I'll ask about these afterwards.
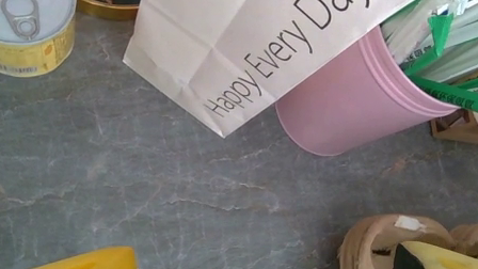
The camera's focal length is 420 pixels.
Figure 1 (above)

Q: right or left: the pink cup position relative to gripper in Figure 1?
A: Right
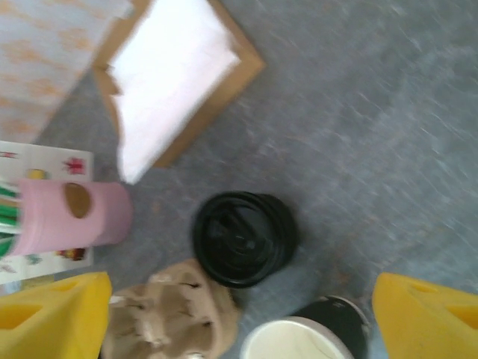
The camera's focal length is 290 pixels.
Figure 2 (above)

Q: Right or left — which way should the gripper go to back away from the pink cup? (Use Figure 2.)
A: Right
